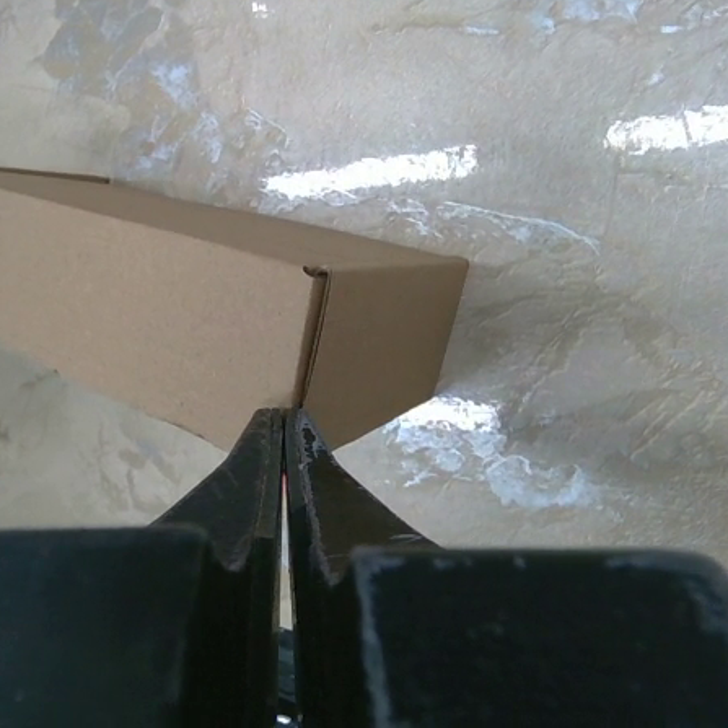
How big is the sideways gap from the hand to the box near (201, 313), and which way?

Something like 2.1 cm left.

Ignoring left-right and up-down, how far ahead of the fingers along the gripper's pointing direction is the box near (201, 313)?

Something like 2.5 cm.

